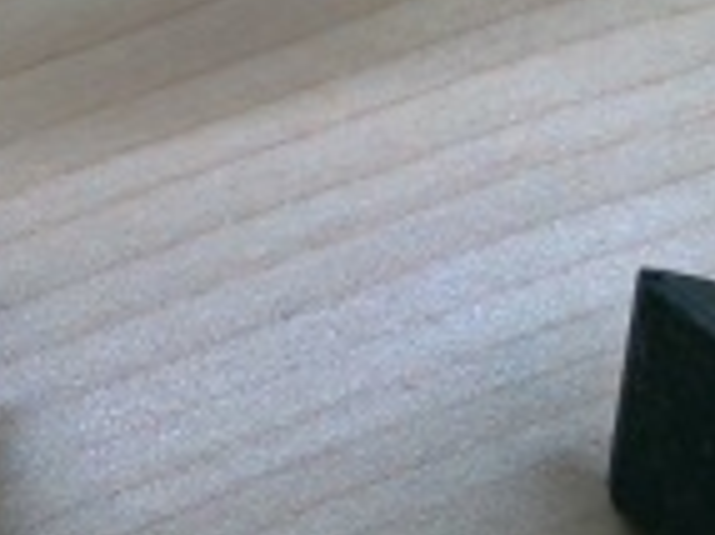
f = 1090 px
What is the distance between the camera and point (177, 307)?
11.4 cm.
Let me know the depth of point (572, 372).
11.7 cm.
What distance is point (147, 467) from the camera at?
10.5 cm.
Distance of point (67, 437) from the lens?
10.5 cm.
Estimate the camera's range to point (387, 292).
11.9 cm.
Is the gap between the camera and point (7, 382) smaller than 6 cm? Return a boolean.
False
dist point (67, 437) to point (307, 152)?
4.4 cm.
